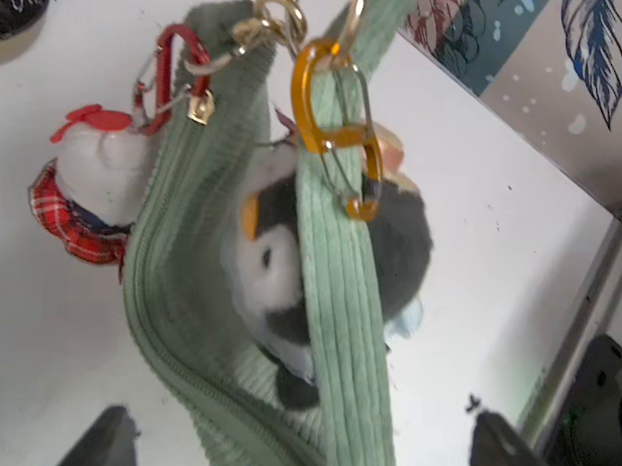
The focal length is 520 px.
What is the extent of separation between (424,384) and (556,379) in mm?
125

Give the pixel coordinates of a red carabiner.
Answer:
[163,74]

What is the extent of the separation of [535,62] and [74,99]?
526 millimetres

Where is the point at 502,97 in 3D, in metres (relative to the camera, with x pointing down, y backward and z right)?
(-0.172, -0.686, 0.255)

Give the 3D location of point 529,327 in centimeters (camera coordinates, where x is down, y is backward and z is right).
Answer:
(7.6, -50.1, 19.8)

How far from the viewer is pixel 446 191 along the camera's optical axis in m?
0.54

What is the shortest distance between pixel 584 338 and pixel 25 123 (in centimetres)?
53.0

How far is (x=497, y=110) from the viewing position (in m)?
0.70

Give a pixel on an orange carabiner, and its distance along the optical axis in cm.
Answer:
(304, 116), 10.8 cm

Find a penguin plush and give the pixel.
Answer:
(272, 261)

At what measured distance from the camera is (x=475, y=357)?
0.47 m

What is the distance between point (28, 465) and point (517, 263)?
0.43 m

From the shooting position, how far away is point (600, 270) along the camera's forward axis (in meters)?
0.56

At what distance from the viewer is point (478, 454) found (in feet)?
0.34

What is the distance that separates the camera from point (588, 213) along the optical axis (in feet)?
1.94

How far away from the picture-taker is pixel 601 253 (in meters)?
0.57

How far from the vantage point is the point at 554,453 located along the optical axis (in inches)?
17.48

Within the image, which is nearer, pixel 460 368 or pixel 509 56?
pixel 460 368
